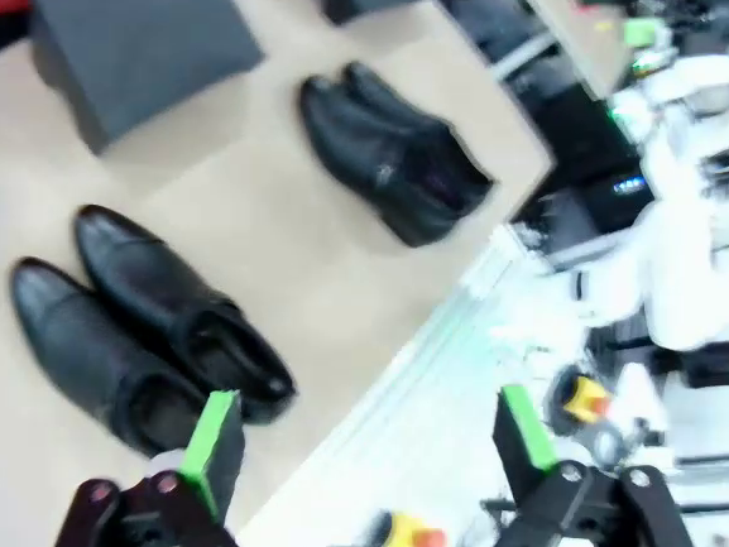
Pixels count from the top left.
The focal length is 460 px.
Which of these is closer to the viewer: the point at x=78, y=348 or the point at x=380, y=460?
The point at x=78, y=348.
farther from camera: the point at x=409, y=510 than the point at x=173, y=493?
Yes.
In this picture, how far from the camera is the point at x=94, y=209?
~37.3 cm.
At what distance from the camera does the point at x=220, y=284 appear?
~45.9 cm.
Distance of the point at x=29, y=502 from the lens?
~29.8 cm.
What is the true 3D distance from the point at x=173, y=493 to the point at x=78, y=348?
~29.2 cm.
